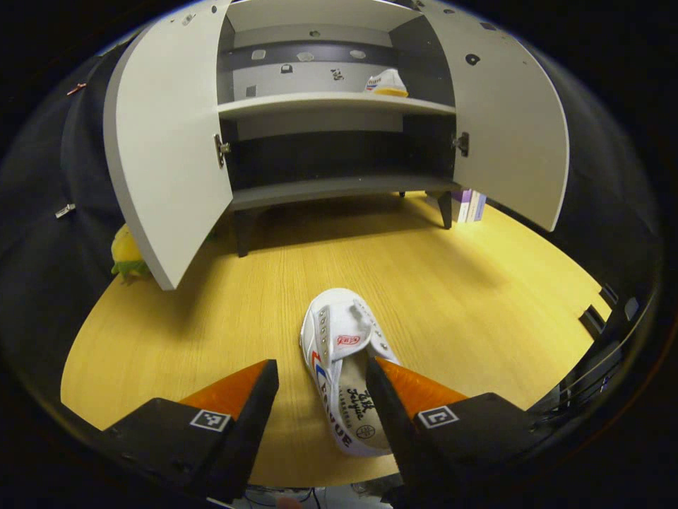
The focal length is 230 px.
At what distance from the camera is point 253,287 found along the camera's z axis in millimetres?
351

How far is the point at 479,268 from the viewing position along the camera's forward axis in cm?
38.1

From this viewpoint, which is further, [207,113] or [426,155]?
[426,155]

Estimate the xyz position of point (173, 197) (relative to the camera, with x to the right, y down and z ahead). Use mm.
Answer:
(-154, -62, 164)

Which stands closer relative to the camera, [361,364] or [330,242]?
[361,364]

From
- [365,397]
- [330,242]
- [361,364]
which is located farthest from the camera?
[330,242]

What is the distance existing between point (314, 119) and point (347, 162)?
171 millimetres

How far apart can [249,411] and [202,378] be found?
7.81 inches

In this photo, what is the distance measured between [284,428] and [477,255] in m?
0.47

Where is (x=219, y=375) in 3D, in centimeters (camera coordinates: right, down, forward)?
(-14.1, 16.8, 21.0)

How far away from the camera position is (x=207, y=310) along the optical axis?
301mm

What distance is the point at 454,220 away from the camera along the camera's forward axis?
54.3cm

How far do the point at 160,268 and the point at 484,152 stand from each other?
0.50 meters

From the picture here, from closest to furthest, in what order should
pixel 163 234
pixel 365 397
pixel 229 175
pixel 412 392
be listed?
pixel 412 392, pixel 163 234, pixel 365 397, pixel 229 175

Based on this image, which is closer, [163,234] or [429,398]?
[429,398]

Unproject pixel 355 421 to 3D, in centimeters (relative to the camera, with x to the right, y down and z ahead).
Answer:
(1.9, 16.4, 14.5)

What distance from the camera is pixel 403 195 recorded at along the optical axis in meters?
0.71

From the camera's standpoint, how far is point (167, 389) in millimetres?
174

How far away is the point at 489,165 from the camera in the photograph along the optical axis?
310mm

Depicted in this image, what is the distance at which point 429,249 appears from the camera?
1.422 feet

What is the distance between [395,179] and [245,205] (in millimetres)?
289

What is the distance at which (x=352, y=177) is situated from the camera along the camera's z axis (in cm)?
43.8

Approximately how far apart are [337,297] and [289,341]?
9.1cm
